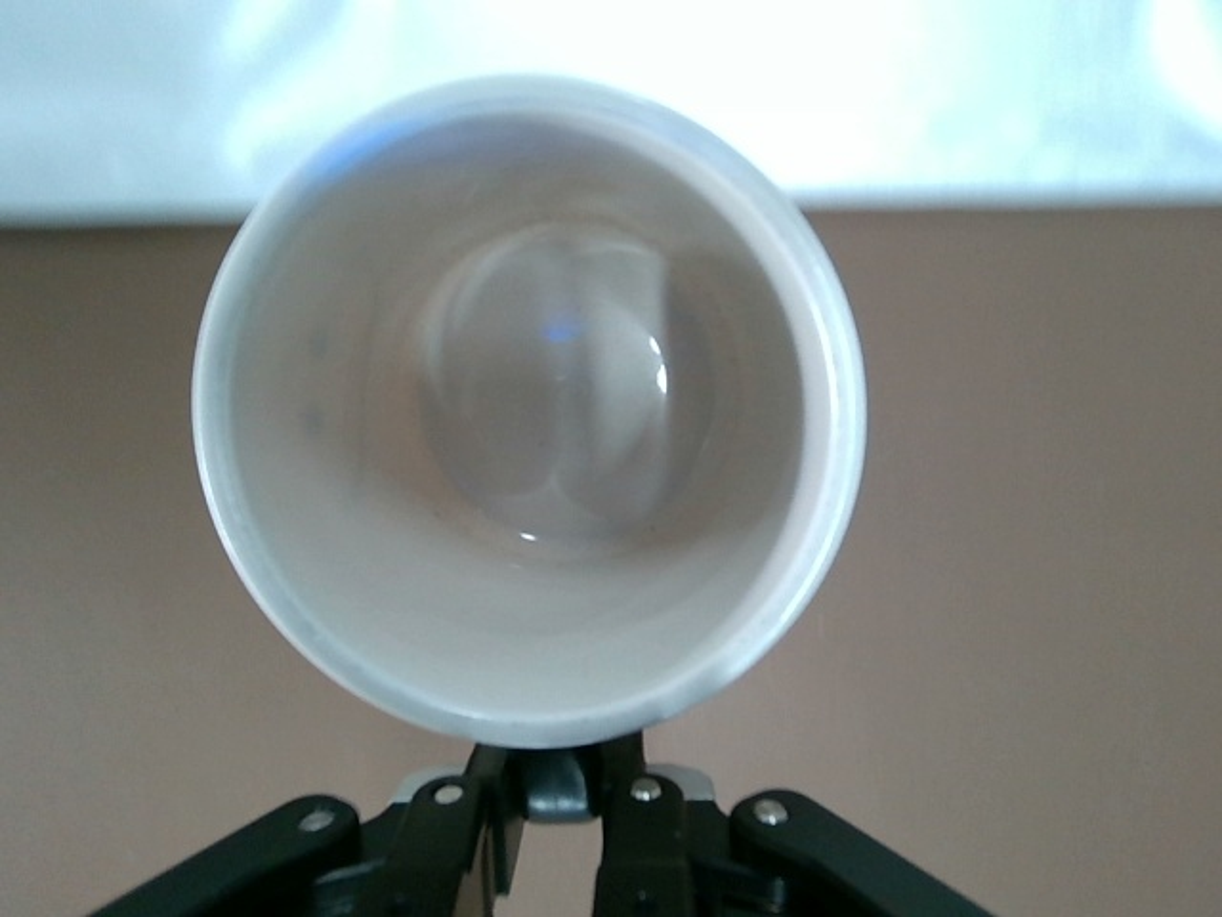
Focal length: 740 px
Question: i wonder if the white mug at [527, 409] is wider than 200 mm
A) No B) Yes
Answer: A

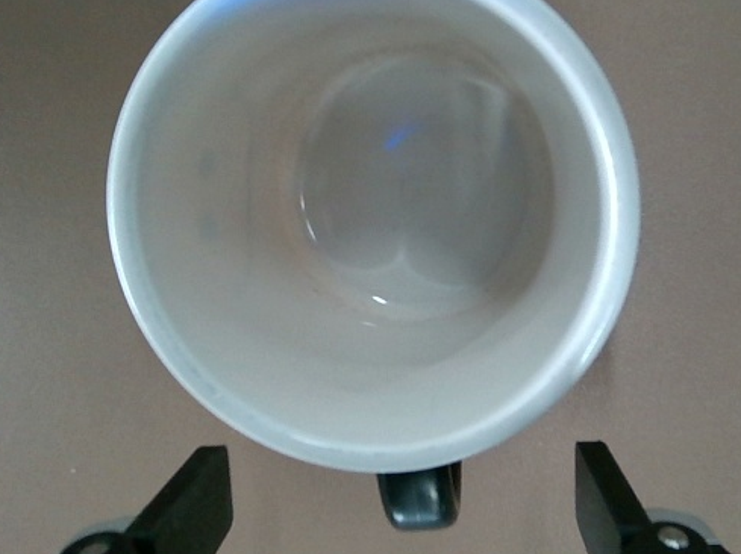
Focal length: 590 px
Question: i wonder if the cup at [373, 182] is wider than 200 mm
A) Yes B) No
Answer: B

